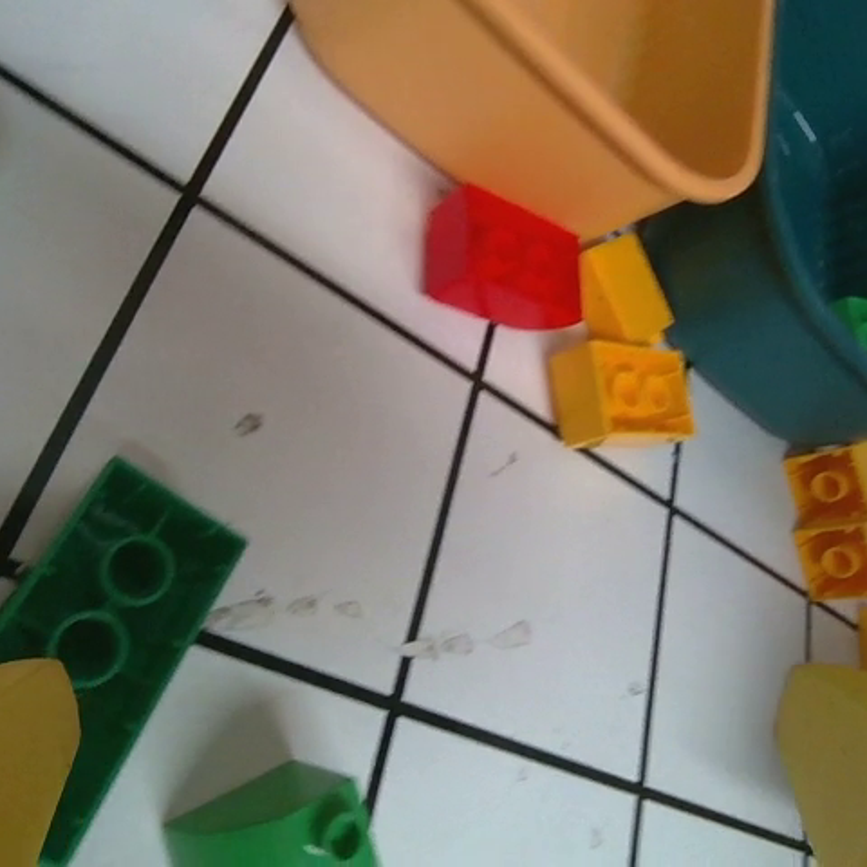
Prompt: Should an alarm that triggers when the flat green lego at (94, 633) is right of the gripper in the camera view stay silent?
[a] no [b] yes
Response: b

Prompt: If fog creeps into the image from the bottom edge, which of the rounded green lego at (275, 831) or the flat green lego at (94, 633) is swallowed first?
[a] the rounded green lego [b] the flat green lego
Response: a

